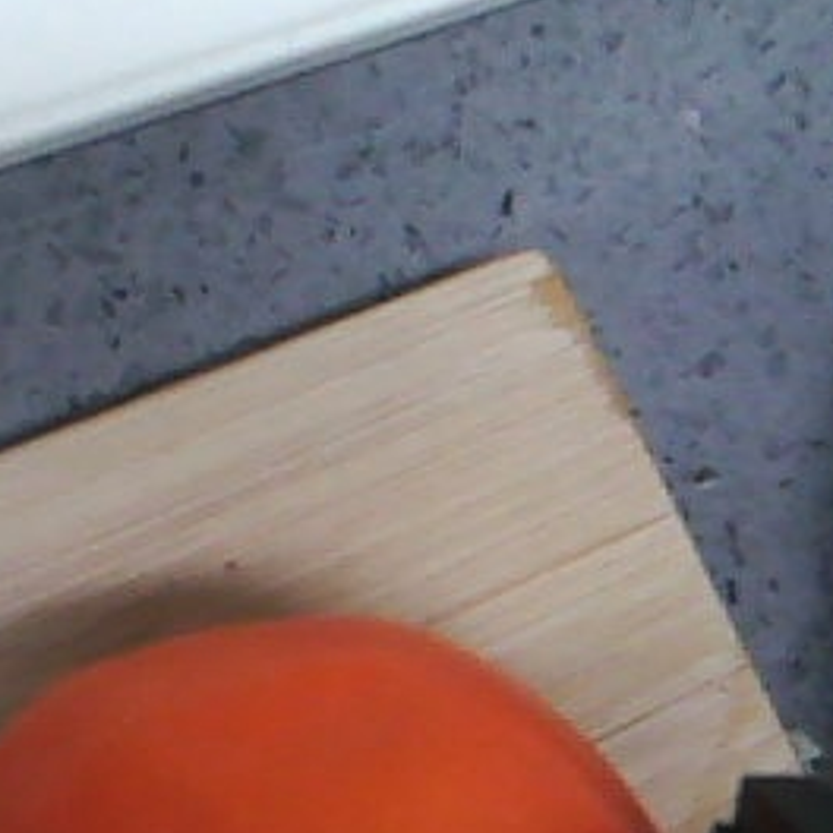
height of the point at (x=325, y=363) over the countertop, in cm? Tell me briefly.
Measured up from the countertop, the point at (x=325, y=363) is at 1.6 centimetres.
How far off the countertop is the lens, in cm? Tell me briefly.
The camera is 17.4 centimetres above the countertop.
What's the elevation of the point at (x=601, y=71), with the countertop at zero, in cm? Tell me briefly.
Relative to the countertop, the height of the point at (x=601, y=71) is 0.0 centimetres.
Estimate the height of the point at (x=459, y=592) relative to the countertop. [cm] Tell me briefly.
Relative to the countertop, the height of the point at (x=459, y=592) is 1.6 centimetres.
